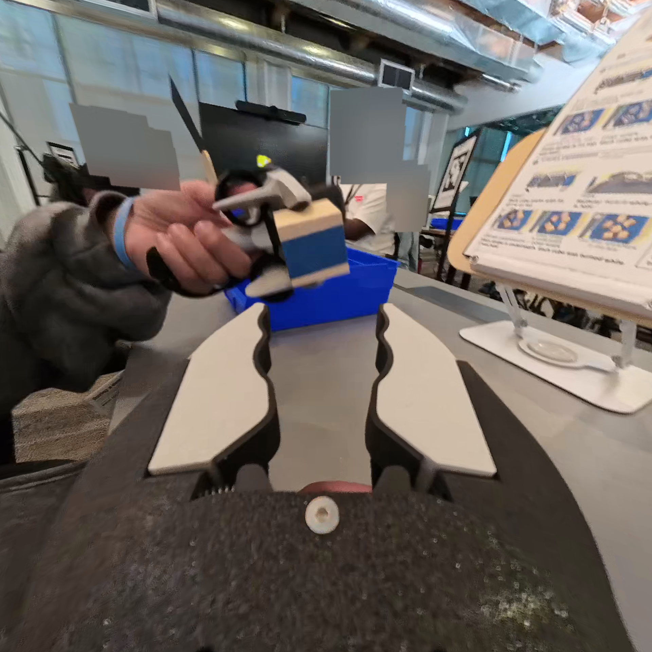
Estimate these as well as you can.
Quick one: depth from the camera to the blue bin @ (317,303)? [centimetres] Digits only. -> 46.0
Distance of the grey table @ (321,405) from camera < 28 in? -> Yes
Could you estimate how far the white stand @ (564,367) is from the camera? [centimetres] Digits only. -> 38.9
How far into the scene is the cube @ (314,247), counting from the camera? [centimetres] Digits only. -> 16.7
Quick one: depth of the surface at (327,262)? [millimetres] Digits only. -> 174
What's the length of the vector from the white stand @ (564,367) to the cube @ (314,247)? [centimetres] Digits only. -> 42.5
